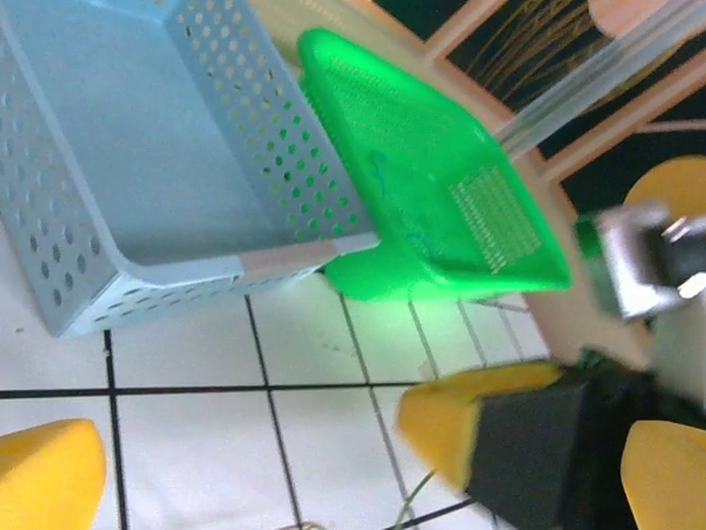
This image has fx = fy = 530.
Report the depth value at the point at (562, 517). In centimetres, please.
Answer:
Around 17.9 cm.
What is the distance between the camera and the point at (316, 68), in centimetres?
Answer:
The camera is 41.4 cm from the point at (316, 68).
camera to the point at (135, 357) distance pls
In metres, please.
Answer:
Looks like 0.284 m.
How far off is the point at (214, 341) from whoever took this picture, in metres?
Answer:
0.326 m or so.
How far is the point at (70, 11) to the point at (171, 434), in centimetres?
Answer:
Somewhere around 31.7 cm.
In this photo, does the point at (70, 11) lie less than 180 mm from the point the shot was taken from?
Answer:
no
